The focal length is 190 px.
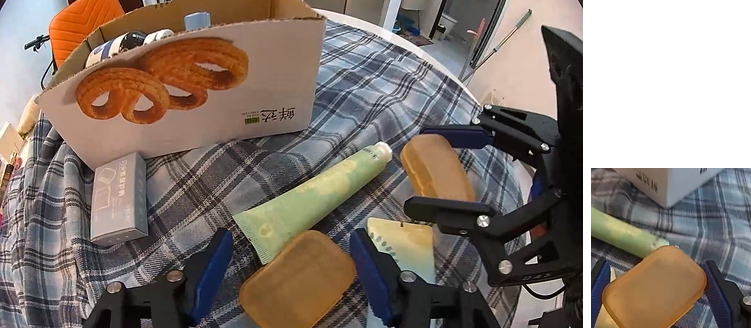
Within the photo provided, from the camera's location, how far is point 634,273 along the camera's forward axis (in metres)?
0.108

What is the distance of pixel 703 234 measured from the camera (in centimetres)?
18.5

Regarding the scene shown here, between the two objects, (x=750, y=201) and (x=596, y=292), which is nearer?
(x=596, y=292)

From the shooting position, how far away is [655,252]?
0.117m

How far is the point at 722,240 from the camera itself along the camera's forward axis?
6.83 inches

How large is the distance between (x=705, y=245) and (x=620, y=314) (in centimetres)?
9.8

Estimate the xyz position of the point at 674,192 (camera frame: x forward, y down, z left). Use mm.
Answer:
(186, -56, -4)

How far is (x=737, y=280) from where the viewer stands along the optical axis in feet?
0.527

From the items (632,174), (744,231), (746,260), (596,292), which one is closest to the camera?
(596,292)

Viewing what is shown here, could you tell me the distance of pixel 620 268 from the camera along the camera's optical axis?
0.161 metres

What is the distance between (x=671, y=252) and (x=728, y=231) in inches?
3.67

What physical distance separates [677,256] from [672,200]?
0.315 feet

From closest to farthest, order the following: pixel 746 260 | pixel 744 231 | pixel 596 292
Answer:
1. pixel 596 292
2. pixel 746 260
3. pixel 744 231

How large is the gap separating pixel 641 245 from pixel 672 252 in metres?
0.046

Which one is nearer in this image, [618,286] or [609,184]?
[618,286]

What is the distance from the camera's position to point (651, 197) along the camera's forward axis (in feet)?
0.676

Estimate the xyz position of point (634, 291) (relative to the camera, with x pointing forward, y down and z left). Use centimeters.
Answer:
(10.2, 2.5, 2.0)

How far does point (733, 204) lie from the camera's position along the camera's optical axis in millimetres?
214

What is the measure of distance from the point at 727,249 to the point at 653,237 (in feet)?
0.217

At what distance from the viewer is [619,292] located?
3.99 inches

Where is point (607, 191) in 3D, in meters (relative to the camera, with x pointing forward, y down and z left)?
(0.202, -0.064, 0.074)

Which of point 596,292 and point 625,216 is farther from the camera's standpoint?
point 625,216

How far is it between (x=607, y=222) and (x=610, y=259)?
3.5 cm
